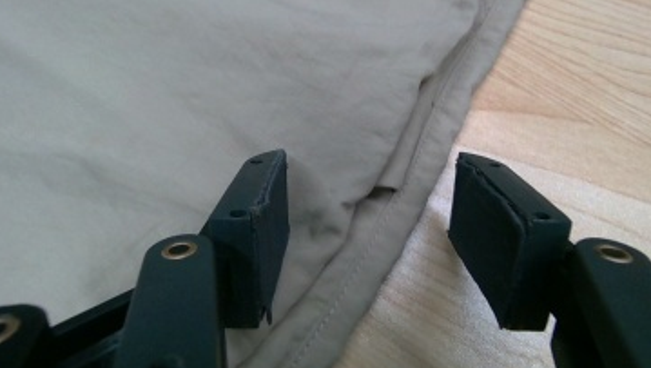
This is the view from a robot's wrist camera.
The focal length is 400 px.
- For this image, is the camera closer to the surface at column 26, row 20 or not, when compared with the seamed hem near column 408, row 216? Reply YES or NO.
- NO.
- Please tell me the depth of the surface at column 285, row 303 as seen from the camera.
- 9.1 cm.
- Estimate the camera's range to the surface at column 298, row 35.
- 13.0 cm.
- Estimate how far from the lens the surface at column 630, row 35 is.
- 14.4 cm.
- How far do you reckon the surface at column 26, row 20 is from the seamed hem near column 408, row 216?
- 14.5 cm.
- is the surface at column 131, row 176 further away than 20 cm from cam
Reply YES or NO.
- NO.
